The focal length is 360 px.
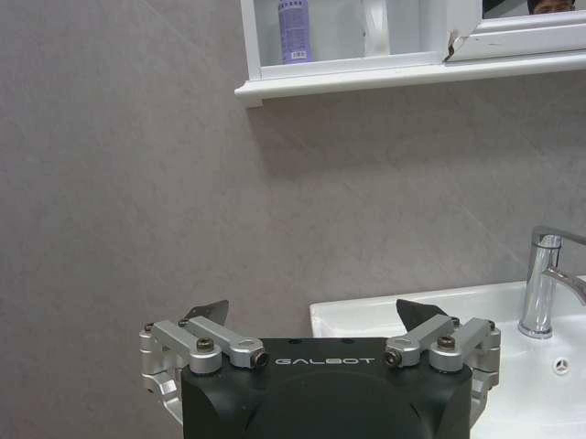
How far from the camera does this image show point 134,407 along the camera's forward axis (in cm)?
72.8

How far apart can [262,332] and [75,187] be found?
1.415 feet

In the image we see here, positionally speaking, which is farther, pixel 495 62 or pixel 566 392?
pixel 566 392

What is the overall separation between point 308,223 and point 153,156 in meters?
0.296

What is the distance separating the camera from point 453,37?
1.602 ft

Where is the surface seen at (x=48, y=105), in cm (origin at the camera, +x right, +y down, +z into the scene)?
(-41.7, -20.0, 60.3)

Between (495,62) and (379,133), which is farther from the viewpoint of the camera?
(379,133)

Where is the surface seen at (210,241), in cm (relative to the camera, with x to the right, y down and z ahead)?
(-15.5, 3.3, 65.9)

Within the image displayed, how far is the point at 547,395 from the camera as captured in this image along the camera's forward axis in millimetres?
586

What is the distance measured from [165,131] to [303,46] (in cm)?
27.3

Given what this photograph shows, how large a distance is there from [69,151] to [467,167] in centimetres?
70.1

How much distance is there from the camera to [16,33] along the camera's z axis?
22.81 inches

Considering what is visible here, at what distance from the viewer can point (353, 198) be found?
25.52 inches

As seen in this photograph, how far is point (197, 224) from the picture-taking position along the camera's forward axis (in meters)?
0.652

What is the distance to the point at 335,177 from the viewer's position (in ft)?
2.097

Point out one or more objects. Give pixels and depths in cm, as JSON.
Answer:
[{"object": "white bottle", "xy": [375, 22], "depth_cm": 51.1}, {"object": "purple bottle", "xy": [294, 28], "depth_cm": 51.3}]

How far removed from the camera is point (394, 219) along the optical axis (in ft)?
2.160
